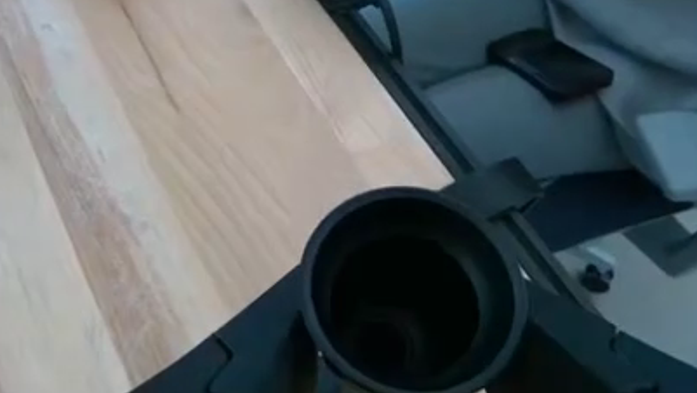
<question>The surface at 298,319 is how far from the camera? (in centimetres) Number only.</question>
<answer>8.2</answer>
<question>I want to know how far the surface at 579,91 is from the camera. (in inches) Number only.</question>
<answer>24.9</answer>
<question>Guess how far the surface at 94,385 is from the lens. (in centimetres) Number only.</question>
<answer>22.1</answer>
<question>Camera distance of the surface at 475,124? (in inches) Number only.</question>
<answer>24.6</answer>
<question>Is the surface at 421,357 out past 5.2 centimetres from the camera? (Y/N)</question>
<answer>Y</answer>
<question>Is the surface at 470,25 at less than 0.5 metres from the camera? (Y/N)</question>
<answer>N</answer>
